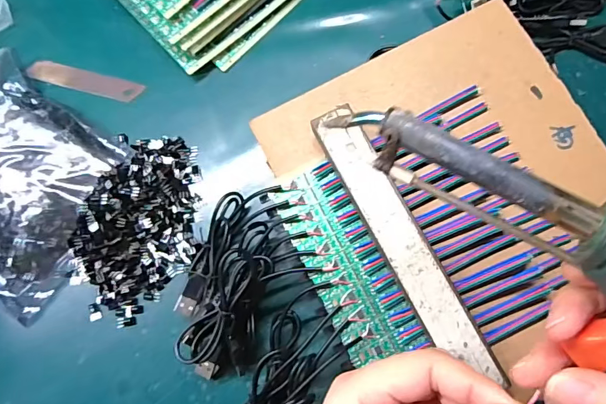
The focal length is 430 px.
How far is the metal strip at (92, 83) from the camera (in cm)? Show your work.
Endpoints: (27, 67), (139, 94)
Real span ≈ 9.3 cm
Span in the image = √((139 − 27)² + (94 − 67)²) = 115 px
Depth = focal length × real span / span in the image = 430 × 9.3 / 115 = 34.8 cm
